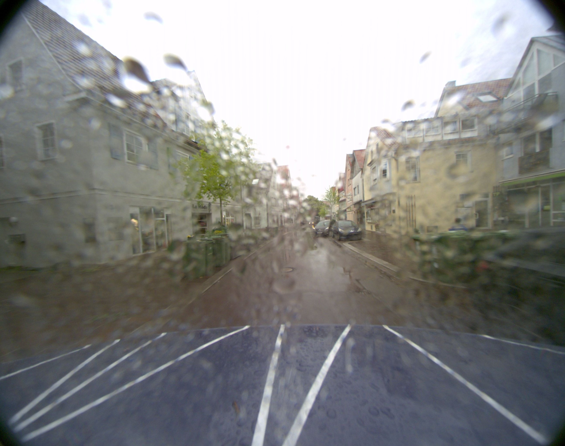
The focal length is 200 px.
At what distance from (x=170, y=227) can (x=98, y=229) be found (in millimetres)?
3345

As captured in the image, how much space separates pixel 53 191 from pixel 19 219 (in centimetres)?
247

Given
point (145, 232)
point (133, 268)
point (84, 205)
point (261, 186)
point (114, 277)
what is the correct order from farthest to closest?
point (261, 186), point (145, 232), point (133, 268), point (84, 205), point (114, 277)

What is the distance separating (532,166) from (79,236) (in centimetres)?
2212

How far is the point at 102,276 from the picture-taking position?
715cm

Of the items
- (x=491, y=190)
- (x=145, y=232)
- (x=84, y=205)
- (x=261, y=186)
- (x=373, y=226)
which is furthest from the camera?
(x=261, y=186)

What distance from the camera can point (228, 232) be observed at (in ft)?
28.8

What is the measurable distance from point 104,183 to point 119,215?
1.27 meters

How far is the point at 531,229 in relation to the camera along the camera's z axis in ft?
38.0

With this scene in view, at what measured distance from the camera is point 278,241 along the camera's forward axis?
16.6m

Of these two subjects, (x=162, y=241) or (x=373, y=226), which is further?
(x=373, y=226)

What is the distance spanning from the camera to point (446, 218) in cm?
1417

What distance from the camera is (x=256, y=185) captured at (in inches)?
1229

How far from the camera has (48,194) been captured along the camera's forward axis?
7543 mm

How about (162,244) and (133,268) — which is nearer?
(133,268)

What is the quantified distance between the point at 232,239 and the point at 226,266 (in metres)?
1.41

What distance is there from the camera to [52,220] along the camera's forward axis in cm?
766

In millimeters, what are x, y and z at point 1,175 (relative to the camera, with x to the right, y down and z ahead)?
(-11579, -2055, 8153)

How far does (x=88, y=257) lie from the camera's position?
727cm

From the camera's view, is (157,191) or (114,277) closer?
(114,277)

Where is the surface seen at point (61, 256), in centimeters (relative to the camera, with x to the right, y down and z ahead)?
(-856, 121, 763)

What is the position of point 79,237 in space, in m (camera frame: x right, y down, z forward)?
(-7.57, 0.44, 7.35)

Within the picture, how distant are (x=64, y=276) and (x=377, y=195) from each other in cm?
1887
